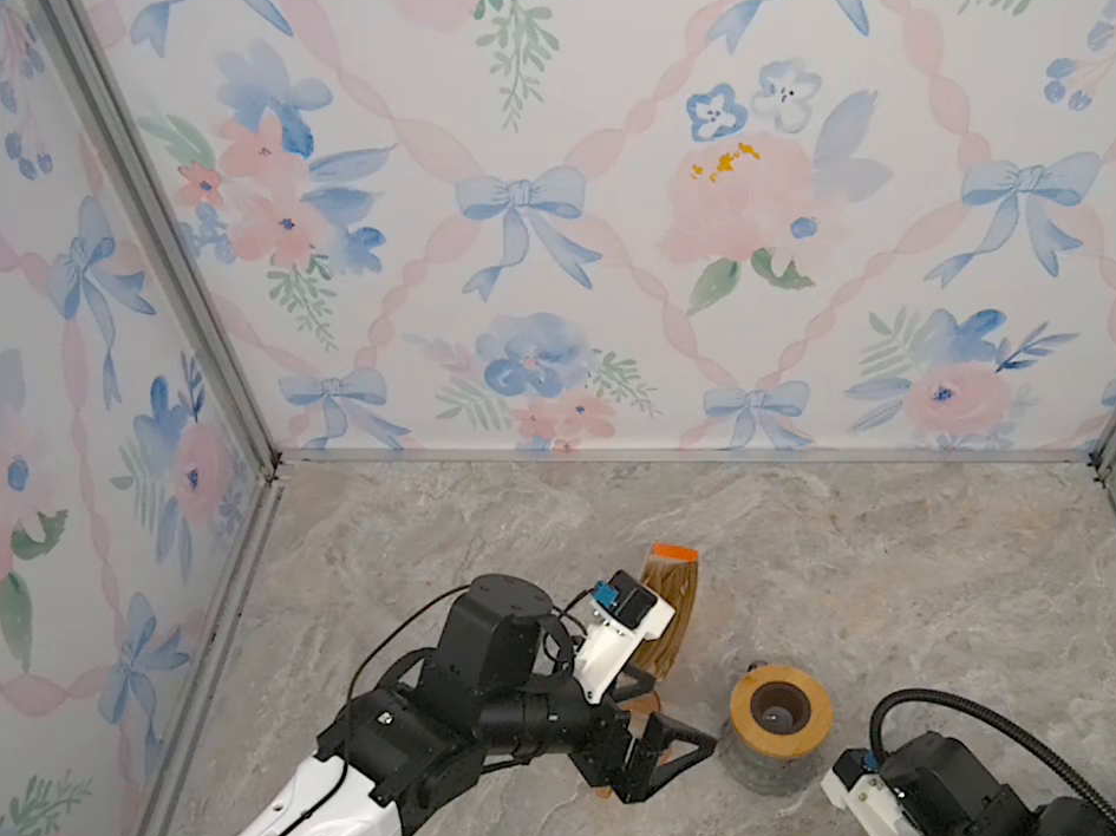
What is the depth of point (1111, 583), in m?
1.117
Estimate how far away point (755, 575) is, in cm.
112.1
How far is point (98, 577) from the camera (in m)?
0.899
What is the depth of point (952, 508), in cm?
119.9
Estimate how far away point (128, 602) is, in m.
0.952
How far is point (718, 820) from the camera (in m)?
0.911
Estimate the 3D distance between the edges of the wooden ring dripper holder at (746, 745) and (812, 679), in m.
0.096
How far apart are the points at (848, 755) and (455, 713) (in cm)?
36.9
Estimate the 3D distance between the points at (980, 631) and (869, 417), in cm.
35.0
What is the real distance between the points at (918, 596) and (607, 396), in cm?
49.0
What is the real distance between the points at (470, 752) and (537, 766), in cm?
40.0
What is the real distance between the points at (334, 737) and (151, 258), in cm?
74.2
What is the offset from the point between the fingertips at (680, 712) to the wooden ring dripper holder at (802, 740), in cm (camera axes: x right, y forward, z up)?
12.4, 13.2, -5.2
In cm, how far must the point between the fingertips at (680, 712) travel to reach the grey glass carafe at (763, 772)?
22.1
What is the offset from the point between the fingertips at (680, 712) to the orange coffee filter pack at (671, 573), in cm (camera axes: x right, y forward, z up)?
0.4, 29.0, 10.6
